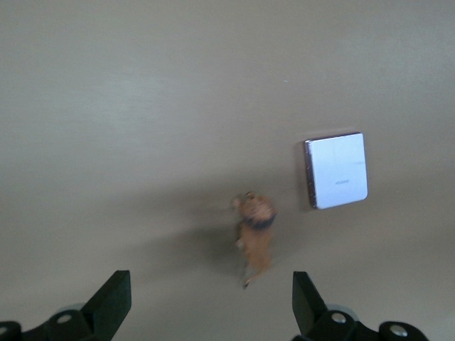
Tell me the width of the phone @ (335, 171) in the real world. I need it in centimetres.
7.6 cm
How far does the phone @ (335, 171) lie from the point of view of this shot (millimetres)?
332 mm
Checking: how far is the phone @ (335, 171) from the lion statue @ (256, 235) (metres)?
0.127 m
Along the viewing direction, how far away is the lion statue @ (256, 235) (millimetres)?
293 mm
